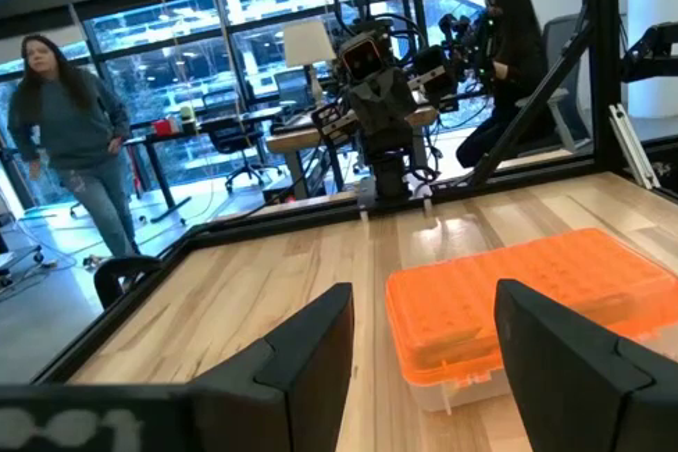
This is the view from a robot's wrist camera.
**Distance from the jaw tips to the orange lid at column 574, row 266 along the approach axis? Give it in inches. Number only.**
9.0

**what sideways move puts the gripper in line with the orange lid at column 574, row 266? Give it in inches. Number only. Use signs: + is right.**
+5.4

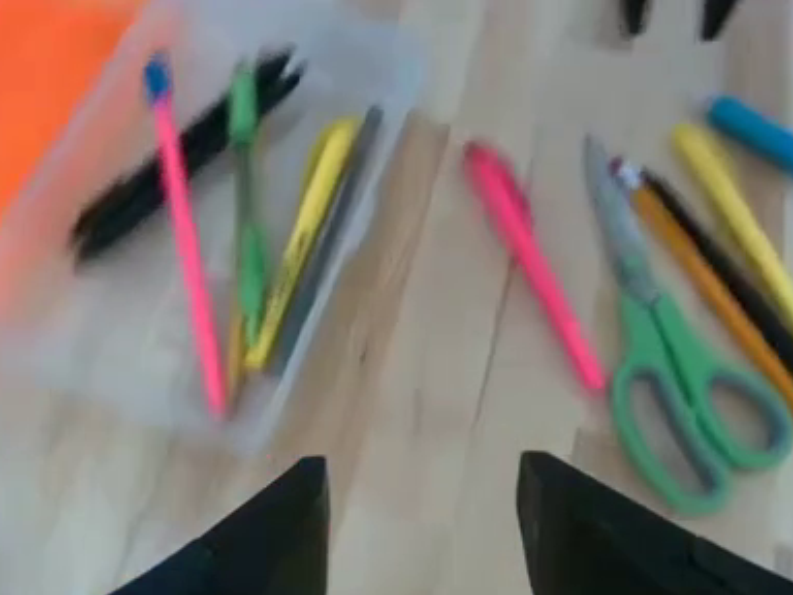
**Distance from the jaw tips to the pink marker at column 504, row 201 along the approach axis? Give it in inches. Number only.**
9.2

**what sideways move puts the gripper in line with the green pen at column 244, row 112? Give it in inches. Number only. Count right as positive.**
-2.7

